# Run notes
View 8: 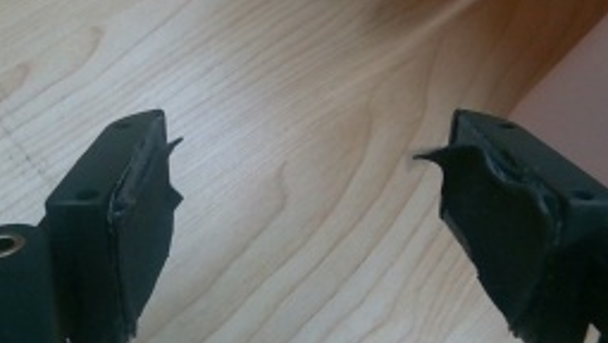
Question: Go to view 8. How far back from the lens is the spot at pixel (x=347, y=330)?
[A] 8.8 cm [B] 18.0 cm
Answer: B

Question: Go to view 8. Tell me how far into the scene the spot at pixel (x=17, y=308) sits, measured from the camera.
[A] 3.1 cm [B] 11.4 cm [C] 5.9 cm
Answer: C

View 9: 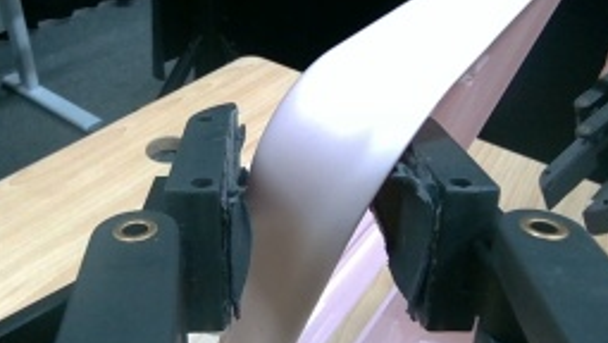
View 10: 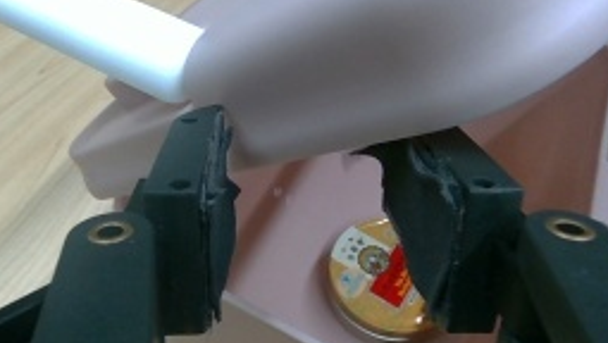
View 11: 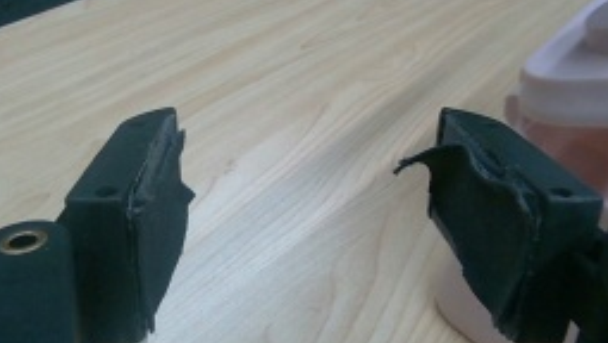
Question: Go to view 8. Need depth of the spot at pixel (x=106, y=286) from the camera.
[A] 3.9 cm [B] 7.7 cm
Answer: B

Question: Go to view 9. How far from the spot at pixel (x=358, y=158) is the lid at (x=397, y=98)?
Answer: 1.3 cm

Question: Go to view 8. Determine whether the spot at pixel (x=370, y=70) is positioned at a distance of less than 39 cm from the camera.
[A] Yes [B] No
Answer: A

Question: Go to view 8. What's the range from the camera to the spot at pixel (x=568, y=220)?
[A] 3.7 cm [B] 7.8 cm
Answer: B

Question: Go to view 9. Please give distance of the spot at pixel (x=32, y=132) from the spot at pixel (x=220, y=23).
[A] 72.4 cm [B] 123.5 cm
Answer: A

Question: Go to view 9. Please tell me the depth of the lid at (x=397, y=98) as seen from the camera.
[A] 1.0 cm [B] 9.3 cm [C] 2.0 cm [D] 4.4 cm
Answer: B

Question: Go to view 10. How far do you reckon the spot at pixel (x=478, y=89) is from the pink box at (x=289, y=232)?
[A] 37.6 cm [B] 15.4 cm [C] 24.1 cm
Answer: C

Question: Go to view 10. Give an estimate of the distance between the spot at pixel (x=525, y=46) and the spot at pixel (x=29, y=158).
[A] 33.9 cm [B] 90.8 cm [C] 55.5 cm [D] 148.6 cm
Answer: A

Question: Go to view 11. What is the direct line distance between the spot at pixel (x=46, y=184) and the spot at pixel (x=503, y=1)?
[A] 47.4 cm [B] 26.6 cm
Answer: A

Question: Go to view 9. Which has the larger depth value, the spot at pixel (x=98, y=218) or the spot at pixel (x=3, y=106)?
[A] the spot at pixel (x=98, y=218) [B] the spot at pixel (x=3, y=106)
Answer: B

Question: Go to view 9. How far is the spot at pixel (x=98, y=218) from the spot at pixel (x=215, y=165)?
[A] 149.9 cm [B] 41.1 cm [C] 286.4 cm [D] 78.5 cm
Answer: B

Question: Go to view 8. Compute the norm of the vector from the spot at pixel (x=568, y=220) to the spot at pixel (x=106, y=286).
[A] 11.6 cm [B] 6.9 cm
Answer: B

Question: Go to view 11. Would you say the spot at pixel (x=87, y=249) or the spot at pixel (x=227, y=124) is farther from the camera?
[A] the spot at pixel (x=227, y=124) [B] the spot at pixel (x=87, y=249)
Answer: A

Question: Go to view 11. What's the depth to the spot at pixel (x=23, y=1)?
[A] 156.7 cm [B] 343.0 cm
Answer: A

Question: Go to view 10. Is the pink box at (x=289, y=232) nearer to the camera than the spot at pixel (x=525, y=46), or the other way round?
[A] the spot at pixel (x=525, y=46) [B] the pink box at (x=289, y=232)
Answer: A

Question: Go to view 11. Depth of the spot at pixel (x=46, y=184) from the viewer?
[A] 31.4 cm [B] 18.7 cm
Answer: A

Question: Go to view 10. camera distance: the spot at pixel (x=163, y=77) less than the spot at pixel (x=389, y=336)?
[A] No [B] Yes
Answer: B

